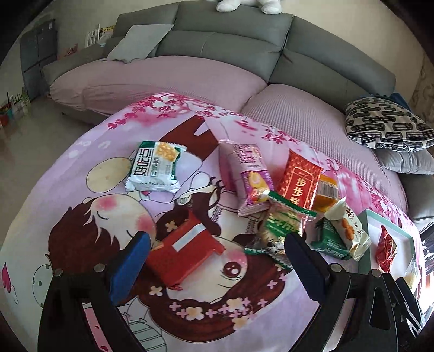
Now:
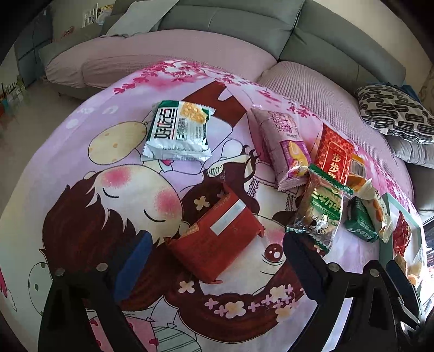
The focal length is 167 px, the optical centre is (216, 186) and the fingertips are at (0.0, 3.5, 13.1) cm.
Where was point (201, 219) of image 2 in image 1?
[165, 238]
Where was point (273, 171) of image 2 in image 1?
[236, 199]
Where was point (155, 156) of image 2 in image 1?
[136, 188]
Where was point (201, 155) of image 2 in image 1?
[170, 187]
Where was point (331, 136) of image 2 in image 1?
[296, 162]
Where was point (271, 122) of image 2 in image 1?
[235, 155]
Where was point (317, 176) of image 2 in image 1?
[276, 202]
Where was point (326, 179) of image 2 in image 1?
[285, 204]
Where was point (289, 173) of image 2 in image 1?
[248, 201]
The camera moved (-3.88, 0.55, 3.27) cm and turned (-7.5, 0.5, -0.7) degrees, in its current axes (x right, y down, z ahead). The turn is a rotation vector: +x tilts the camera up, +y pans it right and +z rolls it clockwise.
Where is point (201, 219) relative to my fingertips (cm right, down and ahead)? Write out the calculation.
In image 1: (165, 238)
Lens distortion: too large to triangulate
Depth by eye: about 12.0 cm
Right of the camera = (x - centre x) * depth / focal length = (201 - 216) * 12.0 / 167 = -1.1 cm
Down from the camera = (y - centre y) * depth / focal length = (219 - 186) * 12.0 / 167 = 2.4 cm
From the fingertips = (right, down, depth) - fingertips = (-1.1, 2.4, 12.0) - (0.0, 3.5, 13.1) = (-1.1, -1.1, -1.1) cm
Would closing now pinch that exact spot? maybe
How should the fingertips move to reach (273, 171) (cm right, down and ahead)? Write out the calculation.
In image 1: (236, 199)
Lens distortion: small
Corrected for the turn = (236, 199) rotated by (7.5, -0.5, 0.7) degrees = (234, 177)
Shift in x = 234 - 273 = -39 px
Pixels from centre = 234 - 216 = 18 px
Depth = (focal length * move right - pixels from centre * move ahead) / shift = (167 * (-3.88) - 18 * 3.27) / (-39) = (-647.96 - 58.86) / (-39) = -706.82 / (-39) = 18.1 cm
Right of the camera: about 6.5 cm
Down from the camera: about -1.7 cm
From the fingertips = (right, down, depth) - fingertips = (6.5, -1.7, 18.1) - (0.0, 3.5, 13.1) = (6.5, -5.2, 5.0) cm
Would closing now pinch that exact spot? no
